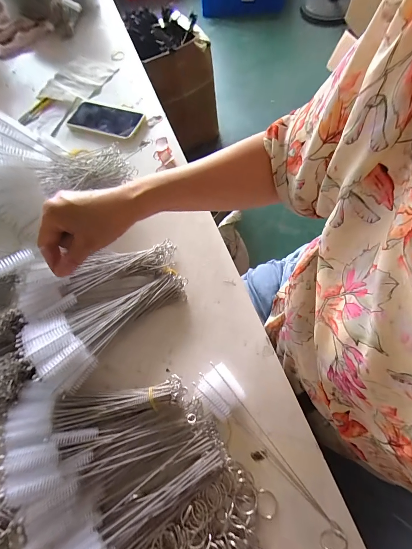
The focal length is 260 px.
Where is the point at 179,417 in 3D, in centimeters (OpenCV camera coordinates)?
(-3.2, 17.0, 31.4)

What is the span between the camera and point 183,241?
427 millimetres

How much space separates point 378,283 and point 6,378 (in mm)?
399

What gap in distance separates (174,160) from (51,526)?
528mm

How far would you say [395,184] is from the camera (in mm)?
168

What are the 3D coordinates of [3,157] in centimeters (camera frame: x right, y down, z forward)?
(-25.8, -14.9, 33.6)

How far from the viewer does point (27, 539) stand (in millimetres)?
260

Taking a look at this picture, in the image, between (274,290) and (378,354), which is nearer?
(378,354)

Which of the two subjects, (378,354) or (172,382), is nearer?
(378,354)

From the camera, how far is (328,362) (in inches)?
8.74

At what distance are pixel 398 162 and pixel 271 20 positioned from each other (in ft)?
5.66

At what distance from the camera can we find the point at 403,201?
154 mm

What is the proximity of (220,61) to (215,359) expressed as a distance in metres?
1.72

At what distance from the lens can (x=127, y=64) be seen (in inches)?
24.87

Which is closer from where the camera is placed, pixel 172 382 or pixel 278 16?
pixel 172 382

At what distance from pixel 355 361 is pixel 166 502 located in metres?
0.25

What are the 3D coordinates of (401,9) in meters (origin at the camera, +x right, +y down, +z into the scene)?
(0.101, -0.137, 0.137)

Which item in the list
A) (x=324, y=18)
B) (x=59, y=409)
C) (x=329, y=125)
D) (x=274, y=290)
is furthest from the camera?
(x=324, y=18)

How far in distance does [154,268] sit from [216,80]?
164.1cm

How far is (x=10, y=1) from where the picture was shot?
0.69 metres

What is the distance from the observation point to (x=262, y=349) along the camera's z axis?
0.35 m

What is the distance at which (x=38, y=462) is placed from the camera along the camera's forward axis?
27.9 centimetres

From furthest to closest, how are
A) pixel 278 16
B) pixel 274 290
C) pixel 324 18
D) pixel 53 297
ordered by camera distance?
pixel 324 18
pixel 278 16
pixel 274 290
pixel 53 297
